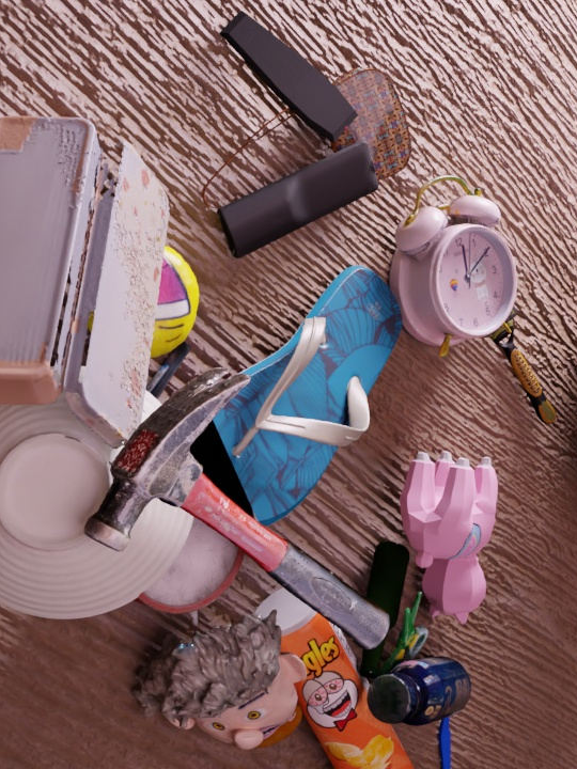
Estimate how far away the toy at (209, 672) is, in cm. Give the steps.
Opposite edges: (136, 678), (305, 677)
True span across the view ≈ 13.4 cm
Apparent span = √((305 − 136)² + (678 − 677)²) = 169 px
Focal length ≈ 980 px
Depth = focal length × true span ÷ apparent span = 980 × 13.4 ÷ 169 = 77.7 cm
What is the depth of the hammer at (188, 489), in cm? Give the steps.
Opposite edges: (88, 519), (386, 636)
True span across the view ≈ 23.5 cm
Apparent span = √((386 − 88)² + (636 − 519)²) = 320 px
Depth = focal length × true span ÷ apparent span = 980 × 23.5 ÷ 320 = 72.0 cm
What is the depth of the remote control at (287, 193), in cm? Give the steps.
Opposite edges: (225, 235), (372, 161)
True span across the view ≈ 13.4 cm
Apparent span = √((372 − 225)² + (235 − 161)²) = 165 px
Depth = focal length × true span ÷ apparent span = 980 × 13.4 ÷ 165 = 79.6 cm
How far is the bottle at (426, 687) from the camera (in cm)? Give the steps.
Opposite edges: (367, 701), (471, 683)
True span across the view ≈ 9.4 cm
Apparent span = √((471 − 367)² + (701 − 683)²) = 106 px
Depth = focal length × true span ÷ apparent span = 980 × 9.4 ÷ 106 = 86.9 cm
